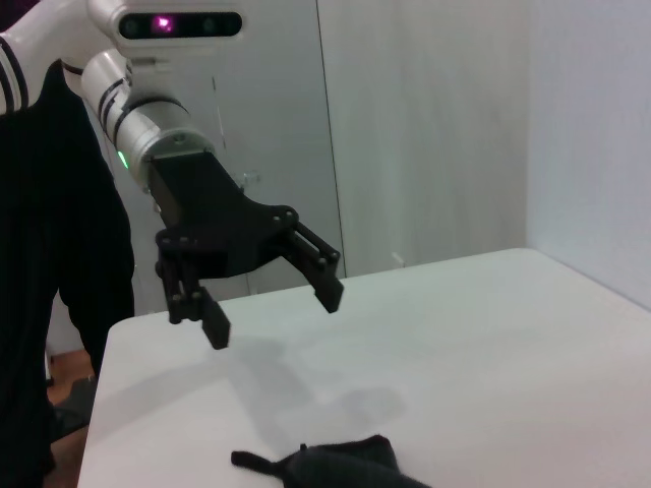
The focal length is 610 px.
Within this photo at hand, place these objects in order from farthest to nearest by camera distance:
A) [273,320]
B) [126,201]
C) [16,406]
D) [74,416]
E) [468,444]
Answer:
1. [126,201]
2. [74,416]
3. [16,406]
4. [273,320]
5. [468,444]

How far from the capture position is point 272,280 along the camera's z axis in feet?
6.711

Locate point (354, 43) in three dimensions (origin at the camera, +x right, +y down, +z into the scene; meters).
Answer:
(0.063, -0.584, 1.779)

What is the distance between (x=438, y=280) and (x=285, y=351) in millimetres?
237

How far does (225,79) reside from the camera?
76.60 inches

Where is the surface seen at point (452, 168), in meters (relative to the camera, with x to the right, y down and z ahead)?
(0.265, -0.173, 1.368)

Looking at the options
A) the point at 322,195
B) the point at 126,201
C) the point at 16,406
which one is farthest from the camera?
the point at 322,195

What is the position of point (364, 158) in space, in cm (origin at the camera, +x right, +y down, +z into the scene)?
(9.8, -26.8, 186.8)

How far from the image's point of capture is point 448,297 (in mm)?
741

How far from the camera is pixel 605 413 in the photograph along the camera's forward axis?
0.517m

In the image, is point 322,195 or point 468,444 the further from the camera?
point 322,195

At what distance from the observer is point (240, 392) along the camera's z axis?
0.592 m

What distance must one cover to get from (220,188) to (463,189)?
3.197 ft

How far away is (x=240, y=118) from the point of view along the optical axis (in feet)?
6.528

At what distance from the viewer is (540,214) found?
0.841 m

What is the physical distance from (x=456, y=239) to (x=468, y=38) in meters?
0.440

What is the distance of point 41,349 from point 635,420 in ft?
3.947

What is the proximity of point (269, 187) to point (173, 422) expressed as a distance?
156.6cm

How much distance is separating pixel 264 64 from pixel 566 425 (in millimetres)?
1679

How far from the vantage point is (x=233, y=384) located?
0.605 metres

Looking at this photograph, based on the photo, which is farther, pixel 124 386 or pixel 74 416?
pixel 74 416

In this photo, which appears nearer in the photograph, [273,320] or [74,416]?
[273,320]

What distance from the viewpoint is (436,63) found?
53.22 inches
